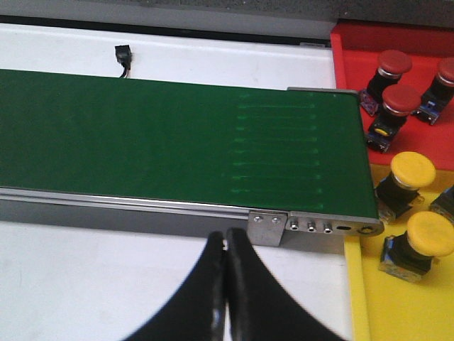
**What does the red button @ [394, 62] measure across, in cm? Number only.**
3.6

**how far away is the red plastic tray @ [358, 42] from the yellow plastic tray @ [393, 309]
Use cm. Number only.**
37.0

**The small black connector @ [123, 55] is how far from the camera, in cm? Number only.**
50.1

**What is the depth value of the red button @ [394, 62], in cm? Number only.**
40.0

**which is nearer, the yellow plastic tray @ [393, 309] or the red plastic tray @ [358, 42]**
yellow plastic tray

